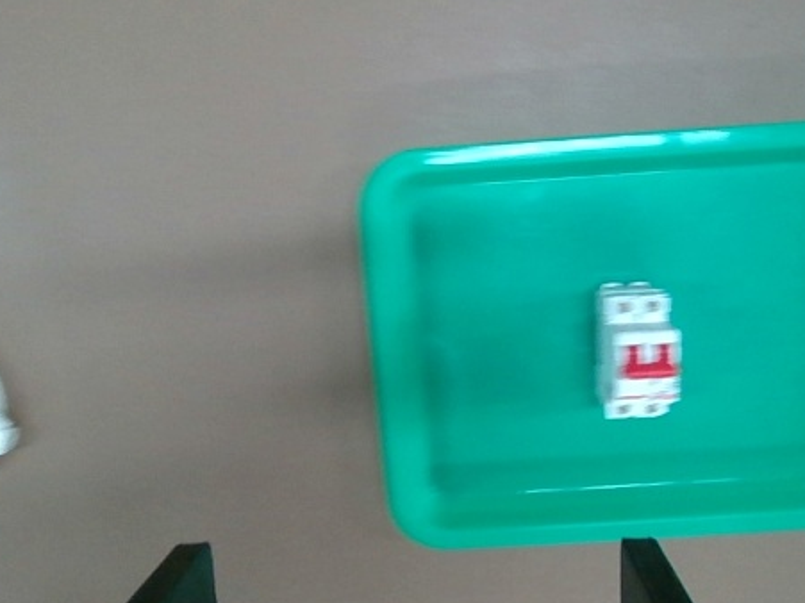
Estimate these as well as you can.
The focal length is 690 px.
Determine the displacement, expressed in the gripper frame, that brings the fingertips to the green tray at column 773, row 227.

It's 0.213 m right, 0.074 m up and 0.286 m forward.

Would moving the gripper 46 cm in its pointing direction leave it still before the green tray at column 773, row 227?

No.

